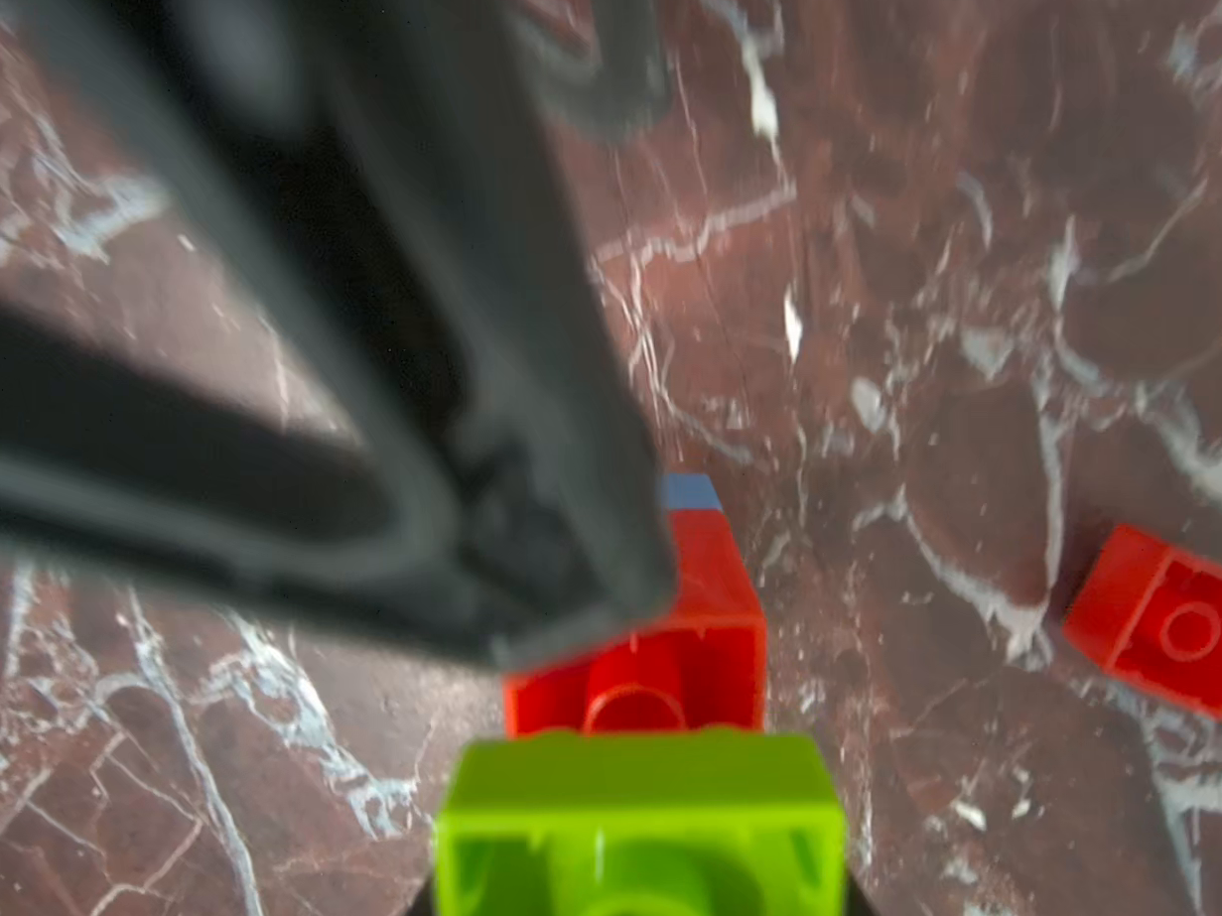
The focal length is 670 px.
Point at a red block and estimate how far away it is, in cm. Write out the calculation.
Position in the image: (1172, 623)
Opposite edges: (1141, 688), (1203, 560)
Apparent size = sqrt((1203 - 1141)^2 + (688 - 560)^2) = 142 px
Actual size ≈ 3.2 cm
Distance from the camera = focal length * actual size / apparent size = 670 * 3.2 / 142 = 15.1 cm
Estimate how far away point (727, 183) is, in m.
0.167
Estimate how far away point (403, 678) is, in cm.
19.4
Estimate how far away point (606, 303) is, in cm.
17.3
